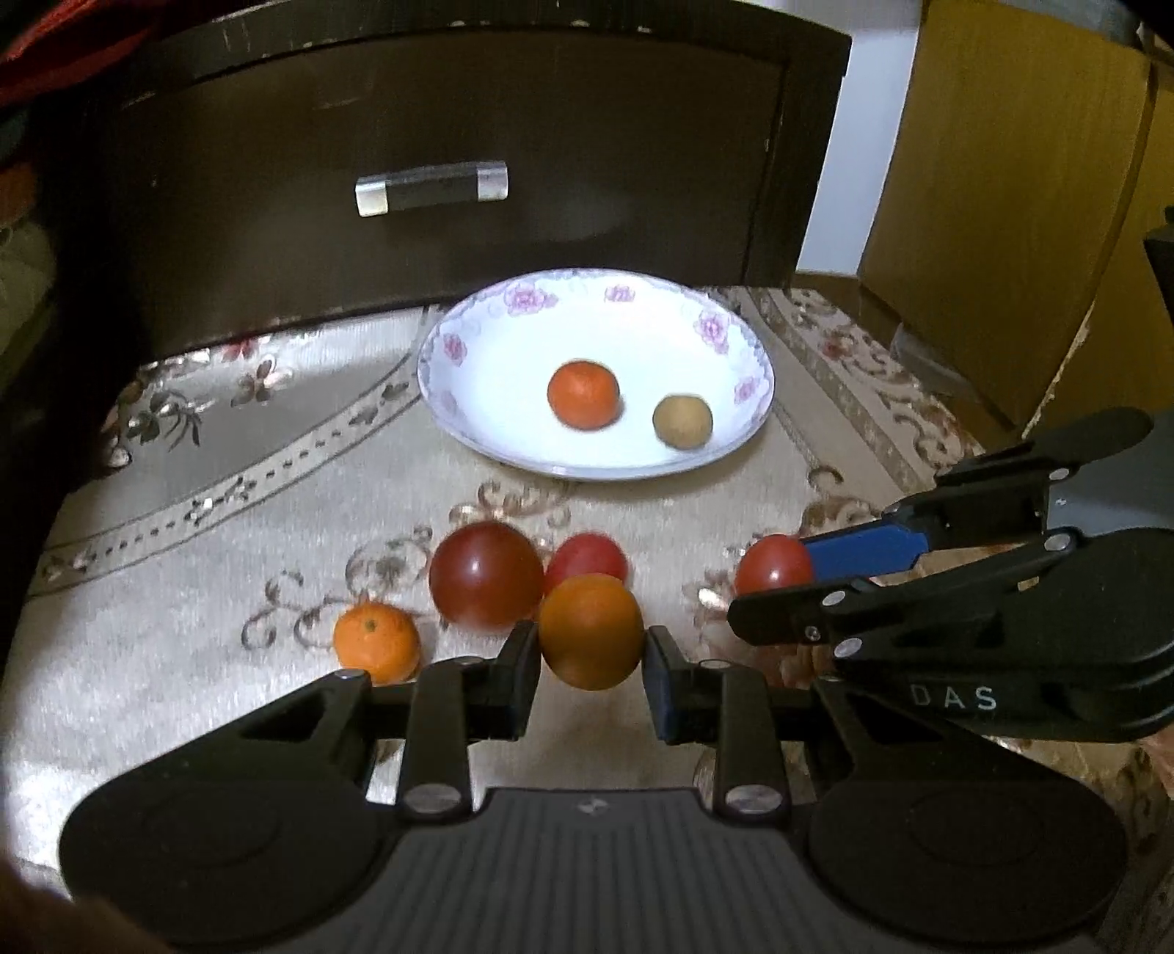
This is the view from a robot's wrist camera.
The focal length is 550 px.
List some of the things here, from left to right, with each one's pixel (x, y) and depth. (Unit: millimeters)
dark wooden drawer: [232, 205], 242 mm
white floral plate: [485, 369], 290 mm
dark red ball: [487, 577], 179 mm

